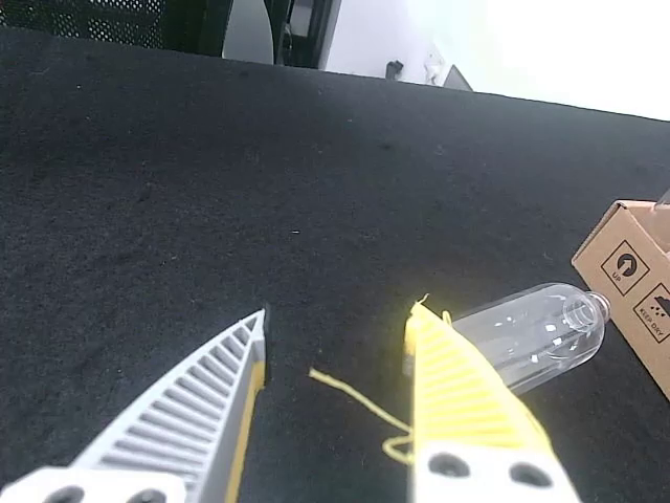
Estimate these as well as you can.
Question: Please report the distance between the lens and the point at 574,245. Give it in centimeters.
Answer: 32.1cm

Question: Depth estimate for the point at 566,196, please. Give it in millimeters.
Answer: 362mm

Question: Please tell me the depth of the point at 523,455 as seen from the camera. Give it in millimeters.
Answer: 76mm

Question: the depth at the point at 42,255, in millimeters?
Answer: 222mm

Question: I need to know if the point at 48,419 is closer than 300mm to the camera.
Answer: yes

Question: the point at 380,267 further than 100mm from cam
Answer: yes

